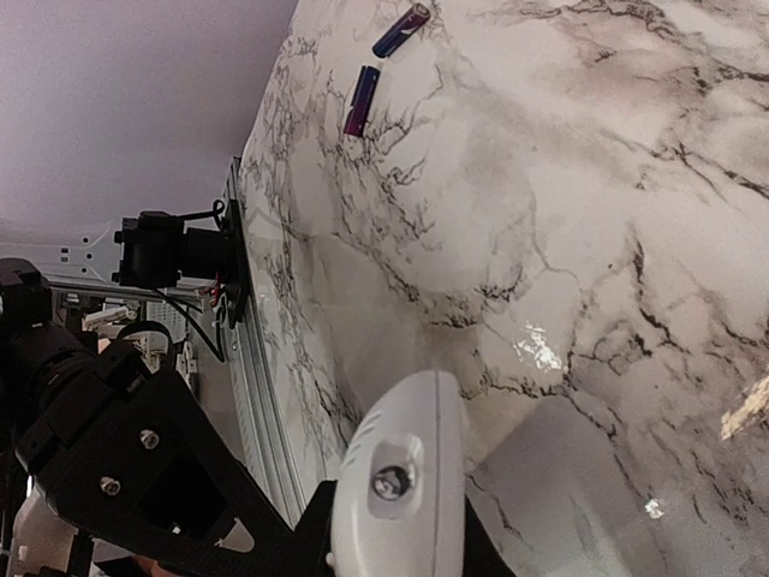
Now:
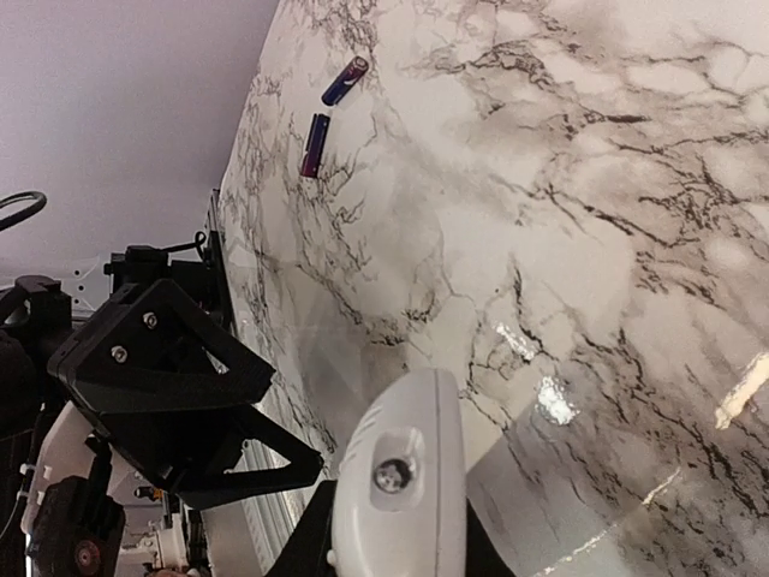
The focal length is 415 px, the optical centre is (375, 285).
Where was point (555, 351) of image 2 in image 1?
[686, 342]
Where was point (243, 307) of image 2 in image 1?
[264, 280]
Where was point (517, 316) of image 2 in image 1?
[637, 298]
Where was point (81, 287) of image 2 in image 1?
[89, 256]
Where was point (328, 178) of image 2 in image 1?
[377, 136]
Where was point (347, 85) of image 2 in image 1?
[405, 35]
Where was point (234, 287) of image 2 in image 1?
[255, 259]
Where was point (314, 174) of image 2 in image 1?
[359, 133]
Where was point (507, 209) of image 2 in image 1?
[624, 170]
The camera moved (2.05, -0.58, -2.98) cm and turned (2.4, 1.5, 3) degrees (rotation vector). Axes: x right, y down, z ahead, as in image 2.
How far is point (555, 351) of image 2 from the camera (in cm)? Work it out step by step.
Match in image 1: (686, 342)
Lens distortion: too large to triangulate
Depth by eye ≈ 10.8 cm
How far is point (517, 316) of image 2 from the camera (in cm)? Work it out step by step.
Match in image 1: (637, 298)
Lens distortion: too large to triangulate
Depth by eye ≈ 12.2 cm
